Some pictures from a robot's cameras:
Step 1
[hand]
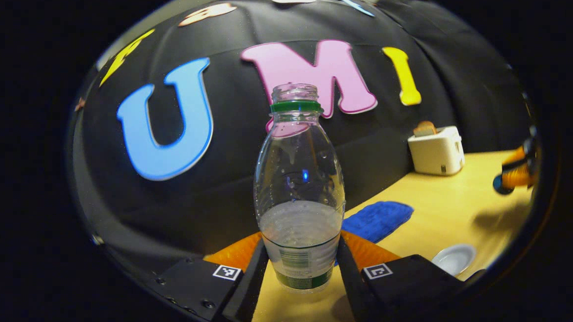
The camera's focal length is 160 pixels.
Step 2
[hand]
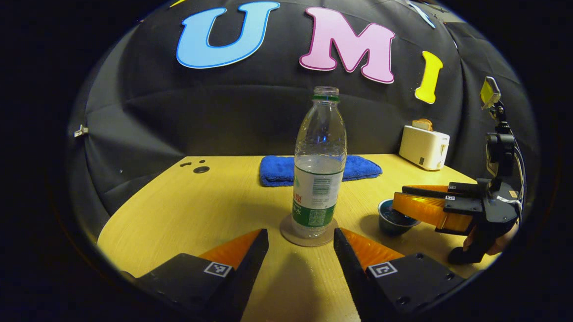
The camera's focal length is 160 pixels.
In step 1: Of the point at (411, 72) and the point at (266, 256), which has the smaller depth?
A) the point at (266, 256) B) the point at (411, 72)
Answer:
A) the point at (266, 256)
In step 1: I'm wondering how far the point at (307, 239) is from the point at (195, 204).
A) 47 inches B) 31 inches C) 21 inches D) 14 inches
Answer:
D) 14 inches
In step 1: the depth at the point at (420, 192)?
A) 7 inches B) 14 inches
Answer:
B) 14 inches
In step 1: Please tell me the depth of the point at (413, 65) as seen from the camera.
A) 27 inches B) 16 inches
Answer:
B) 16 inches
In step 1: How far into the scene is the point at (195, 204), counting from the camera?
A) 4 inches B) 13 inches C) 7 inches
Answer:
B) 13 inches
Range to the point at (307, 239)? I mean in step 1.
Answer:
3 inches
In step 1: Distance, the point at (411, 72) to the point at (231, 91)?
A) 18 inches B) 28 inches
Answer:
B) 28 inches
